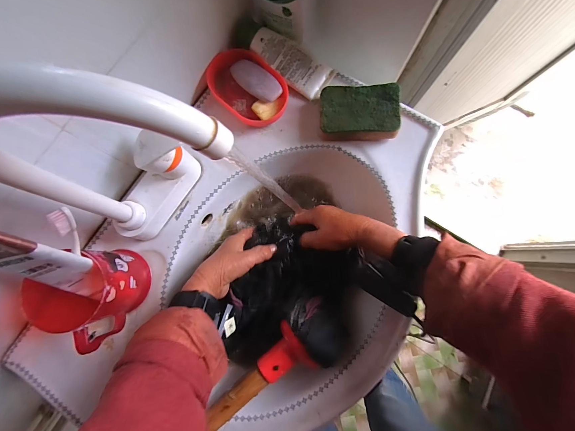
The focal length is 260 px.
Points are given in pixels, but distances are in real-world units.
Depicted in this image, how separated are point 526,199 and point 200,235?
69.50 inches

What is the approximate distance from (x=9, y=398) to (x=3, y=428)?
0.267 ft

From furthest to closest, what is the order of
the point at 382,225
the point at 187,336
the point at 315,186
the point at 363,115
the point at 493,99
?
the point at 493,99 > the point at 315,186 > the point at 363,115 > the point at 382,225 > the point at 187,336

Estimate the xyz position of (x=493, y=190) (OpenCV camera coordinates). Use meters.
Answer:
(0.910, -0.110, 1.160)

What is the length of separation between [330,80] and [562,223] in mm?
1610

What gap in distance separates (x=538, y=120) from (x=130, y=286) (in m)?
1.856

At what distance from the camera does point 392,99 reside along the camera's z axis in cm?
35.3

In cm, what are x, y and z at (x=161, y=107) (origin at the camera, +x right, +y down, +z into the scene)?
(-6.6, -5.7, 13.9)

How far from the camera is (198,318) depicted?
28.1 centimetres

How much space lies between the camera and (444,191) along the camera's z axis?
44.67 inches

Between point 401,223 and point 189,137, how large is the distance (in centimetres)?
30.3

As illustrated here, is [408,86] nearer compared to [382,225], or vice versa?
[382,225]

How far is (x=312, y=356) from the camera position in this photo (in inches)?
12.20

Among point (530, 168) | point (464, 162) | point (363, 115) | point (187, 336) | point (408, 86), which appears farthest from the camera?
point (530, 168)

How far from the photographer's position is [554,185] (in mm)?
1330

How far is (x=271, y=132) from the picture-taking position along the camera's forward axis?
15.59 inches

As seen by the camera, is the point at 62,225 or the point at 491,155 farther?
the point at 491,155

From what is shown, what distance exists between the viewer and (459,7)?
356 millimetres

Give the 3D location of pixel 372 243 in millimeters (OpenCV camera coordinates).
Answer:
(99, 33, 309)

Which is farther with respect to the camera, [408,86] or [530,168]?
[530,168]

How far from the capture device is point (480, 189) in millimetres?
1158

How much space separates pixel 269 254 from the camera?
37.4 cm

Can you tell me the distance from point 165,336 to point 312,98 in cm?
35.9
